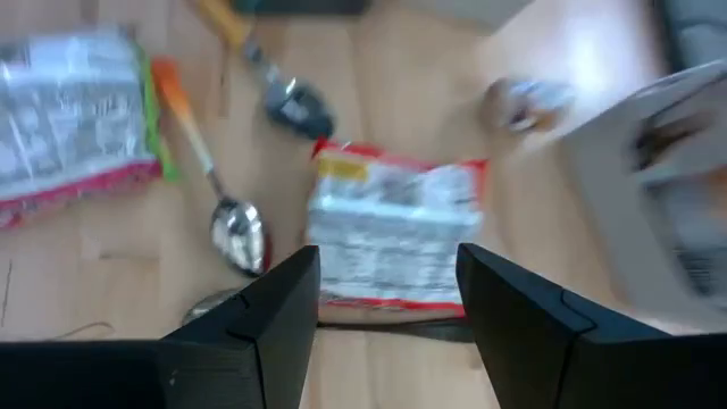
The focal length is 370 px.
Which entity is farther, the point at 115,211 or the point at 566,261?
the point at 566,261

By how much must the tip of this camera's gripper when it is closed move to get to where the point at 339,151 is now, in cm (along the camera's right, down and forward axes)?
(-2.6, -5.2, 13.5)

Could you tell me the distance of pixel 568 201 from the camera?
1.076 ft

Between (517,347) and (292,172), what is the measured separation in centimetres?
21.2

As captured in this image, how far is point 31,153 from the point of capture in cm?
18.8

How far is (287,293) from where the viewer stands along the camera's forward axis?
0.246 ft

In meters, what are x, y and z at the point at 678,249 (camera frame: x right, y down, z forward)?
(0.237, 0.035, 0.274)

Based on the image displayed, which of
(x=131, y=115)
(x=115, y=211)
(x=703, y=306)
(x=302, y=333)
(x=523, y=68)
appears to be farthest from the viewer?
(x=523, y=68)

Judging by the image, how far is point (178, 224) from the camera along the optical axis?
24.0 cm

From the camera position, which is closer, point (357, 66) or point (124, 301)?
point (124, 301)

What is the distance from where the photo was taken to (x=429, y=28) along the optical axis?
1.078ft

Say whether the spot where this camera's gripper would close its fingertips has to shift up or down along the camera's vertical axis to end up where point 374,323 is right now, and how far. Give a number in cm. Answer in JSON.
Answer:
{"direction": "down", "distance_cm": 6.6}

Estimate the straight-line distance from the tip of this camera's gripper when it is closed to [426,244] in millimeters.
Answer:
143

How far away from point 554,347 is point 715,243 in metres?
0.281

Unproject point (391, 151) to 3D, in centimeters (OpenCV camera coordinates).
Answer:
(2.3, -4.0, 29.2)

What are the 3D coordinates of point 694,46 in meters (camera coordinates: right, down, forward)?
(0.359, -0.169, 0.395)

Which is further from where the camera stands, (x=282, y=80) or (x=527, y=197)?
(x=527, y=197)

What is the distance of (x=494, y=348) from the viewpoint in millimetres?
93

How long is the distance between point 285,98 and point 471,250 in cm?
20.2

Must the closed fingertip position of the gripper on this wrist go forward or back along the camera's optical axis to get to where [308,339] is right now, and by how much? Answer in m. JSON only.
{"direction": "back", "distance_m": 0.018}

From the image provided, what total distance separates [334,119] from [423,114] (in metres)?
0.084

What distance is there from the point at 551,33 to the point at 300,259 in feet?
1.270

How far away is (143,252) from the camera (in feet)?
0.759

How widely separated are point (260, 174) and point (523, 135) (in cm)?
23.0

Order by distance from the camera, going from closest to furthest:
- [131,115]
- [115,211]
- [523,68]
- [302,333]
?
1. [302,333]
2. [131,115]
3. [115,211]
4. [523,68]

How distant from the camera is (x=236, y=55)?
0.276 metres

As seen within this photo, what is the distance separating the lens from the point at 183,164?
24.8cm
